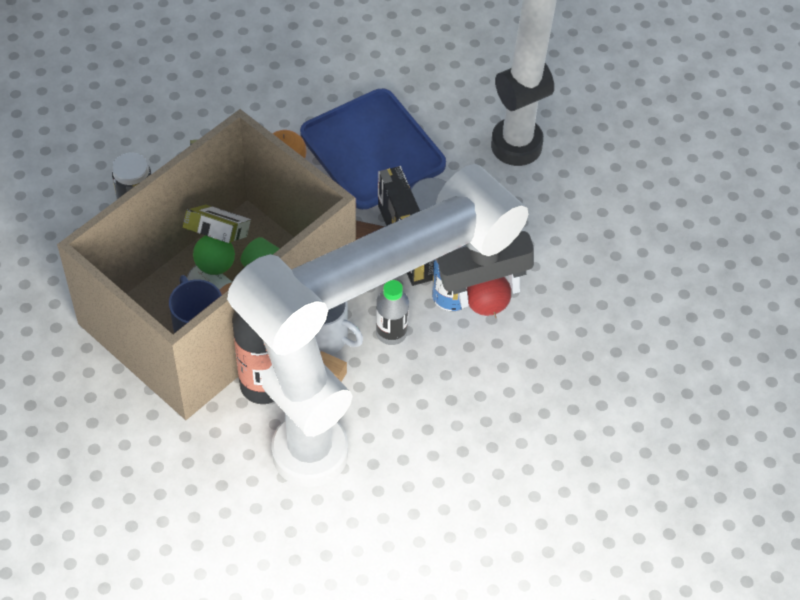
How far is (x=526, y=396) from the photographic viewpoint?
8.262 ft

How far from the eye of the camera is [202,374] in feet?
7.96

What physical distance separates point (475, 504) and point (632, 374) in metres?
0.35

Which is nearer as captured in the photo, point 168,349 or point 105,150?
point 168,349

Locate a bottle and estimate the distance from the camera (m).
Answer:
(392,314), 2.494 m

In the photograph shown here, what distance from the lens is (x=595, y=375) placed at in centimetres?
254.3

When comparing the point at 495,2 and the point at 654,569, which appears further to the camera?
the point at 495,2

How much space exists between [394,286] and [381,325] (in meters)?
0.08

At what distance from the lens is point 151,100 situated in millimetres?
2849

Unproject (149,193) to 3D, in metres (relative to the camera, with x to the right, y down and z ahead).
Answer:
(-0.393, -0.167, 2.478)

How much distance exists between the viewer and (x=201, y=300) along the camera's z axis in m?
2.54

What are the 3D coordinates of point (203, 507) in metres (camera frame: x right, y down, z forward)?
(-0.298, 0.314, 2.395)

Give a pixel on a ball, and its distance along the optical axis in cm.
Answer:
[213,255], 252.2 cm

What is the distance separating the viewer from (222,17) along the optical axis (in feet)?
9.74

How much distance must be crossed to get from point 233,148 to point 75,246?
1.079ft

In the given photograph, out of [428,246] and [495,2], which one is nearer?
[428,246]

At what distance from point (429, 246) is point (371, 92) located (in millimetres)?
774

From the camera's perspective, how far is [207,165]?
255.8 cm

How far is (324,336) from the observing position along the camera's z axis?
2506mm
